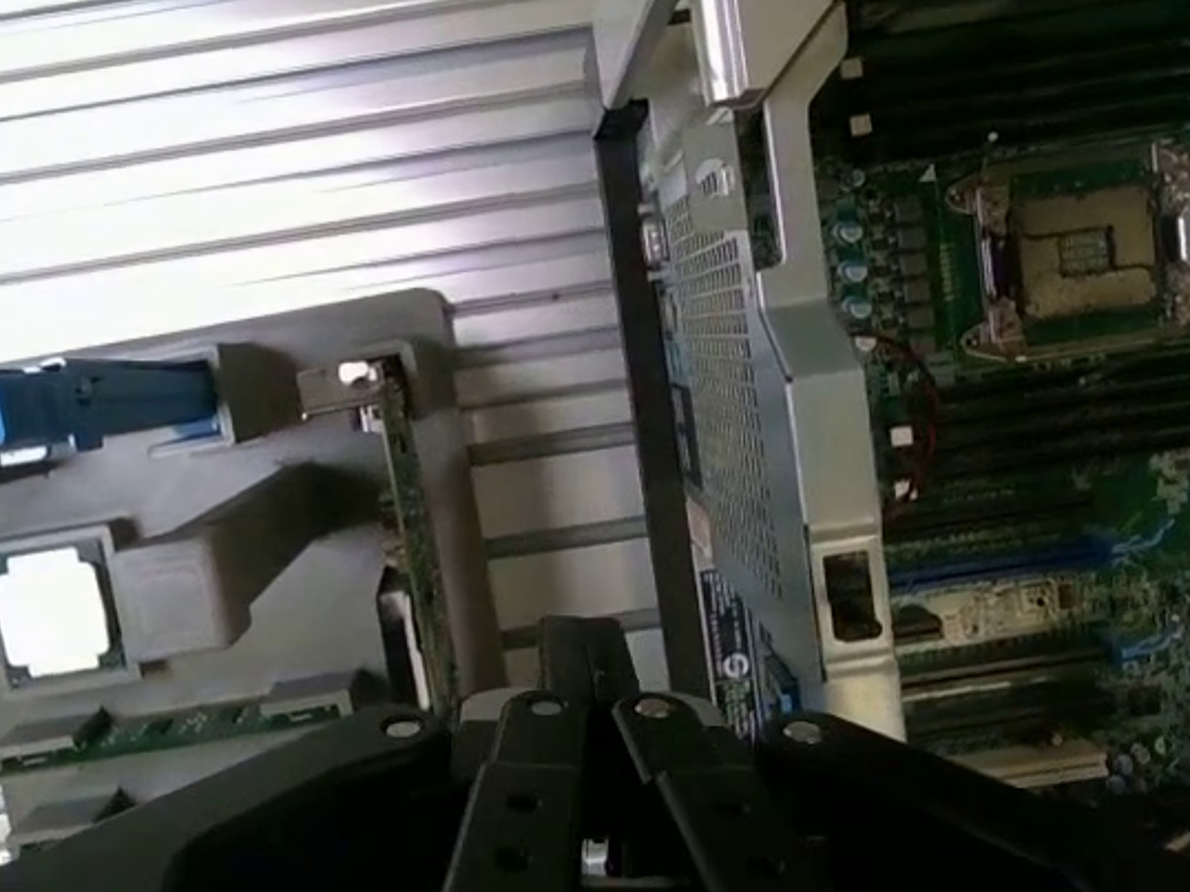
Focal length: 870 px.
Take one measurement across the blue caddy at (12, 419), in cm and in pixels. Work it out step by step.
Actual span ≈ 1.8 cm
Opposite edges: (9, 370), (14, 448)
Apparent span = √((14 - 9)² + (448 - 370)²) = 78 px
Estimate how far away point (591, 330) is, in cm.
35.6
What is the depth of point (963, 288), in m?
0.332
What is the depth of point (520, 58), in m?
0.347
